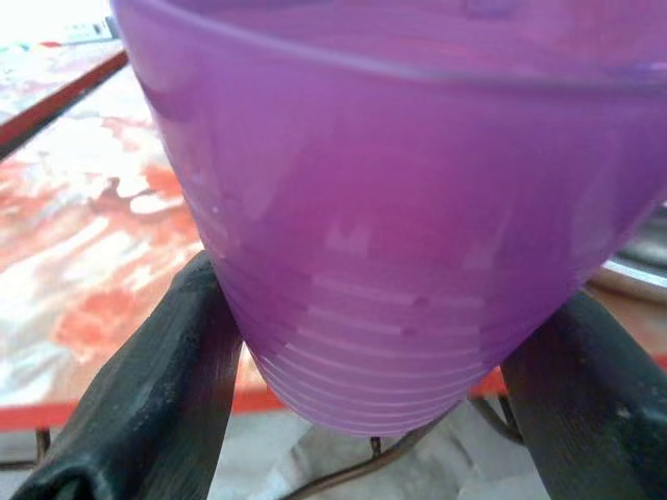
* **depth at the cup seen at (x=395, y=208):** 5.2 cm.
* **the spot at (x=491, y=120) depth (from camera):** 4.7 cm.
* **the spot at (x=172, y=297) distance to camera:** 7.1 cm.
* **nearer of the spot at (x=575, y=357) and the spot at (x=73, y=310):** The spot at (x=575, y=357).
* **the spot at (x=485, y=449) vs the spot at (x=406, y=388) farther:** The spot at (x=485, y=449).
